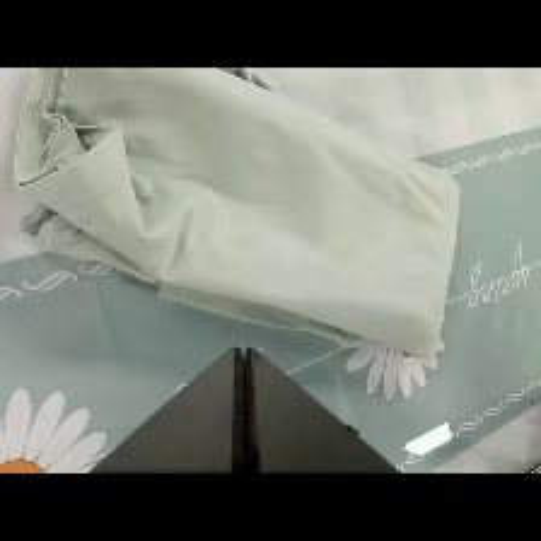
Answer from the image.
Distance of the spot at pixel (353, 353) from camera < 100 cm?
Yes.

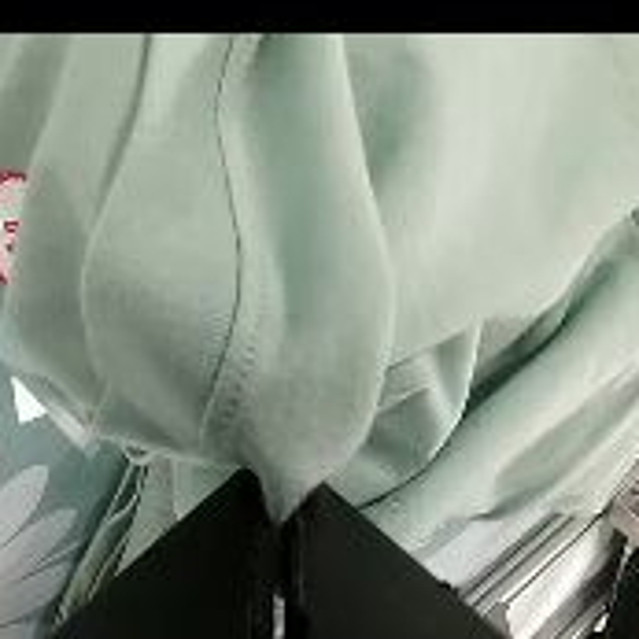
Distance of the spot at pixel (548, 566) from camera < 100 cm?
Yes.

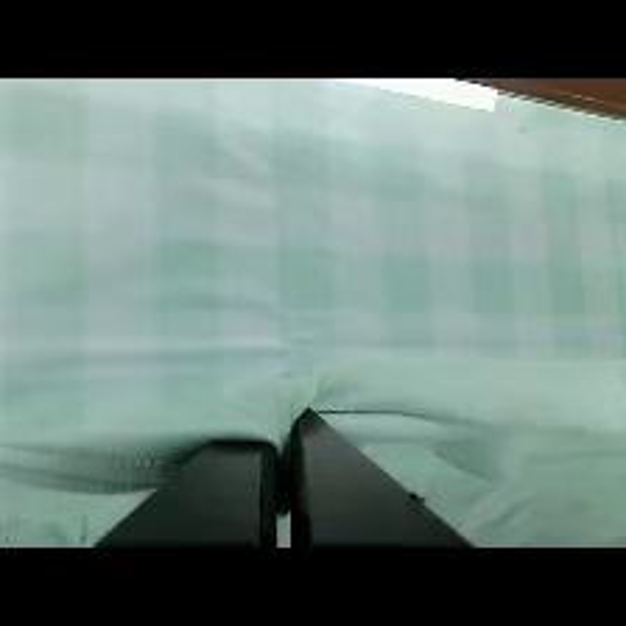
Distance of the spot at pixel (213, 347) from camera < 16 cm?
No.

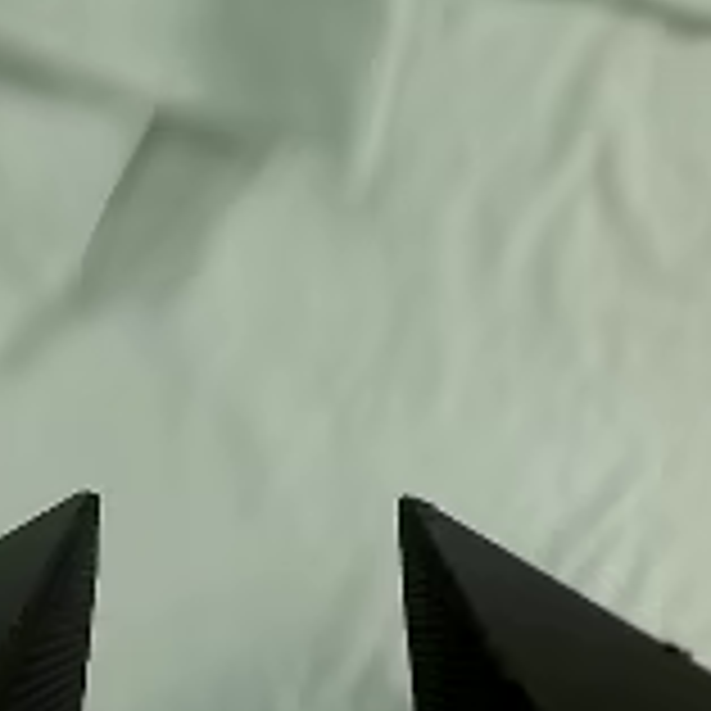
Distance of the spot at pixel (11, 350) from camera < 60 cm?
Yes.

